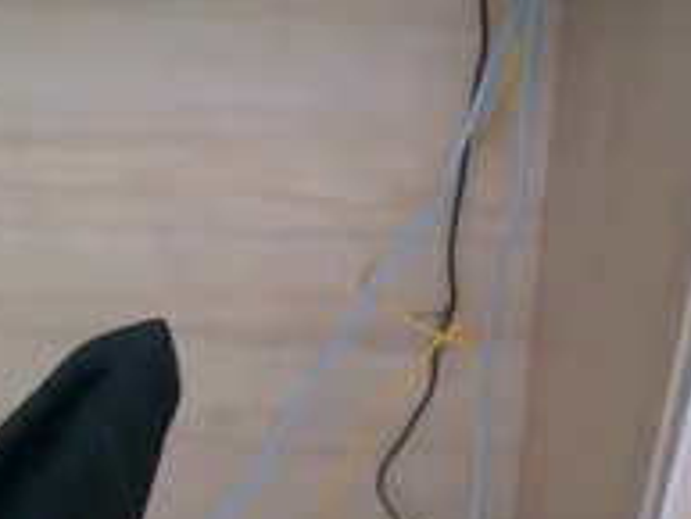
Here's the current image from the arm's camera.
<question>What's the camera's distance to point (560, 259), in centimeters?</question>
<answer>78.5 cm</answer>
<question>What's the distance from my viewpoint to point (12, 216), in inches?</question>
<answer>38.4 in</answer>
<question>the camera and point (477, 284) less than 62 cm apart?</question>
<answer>no</answer>
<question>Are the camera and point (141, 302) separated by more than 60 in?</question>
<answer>no</answer>
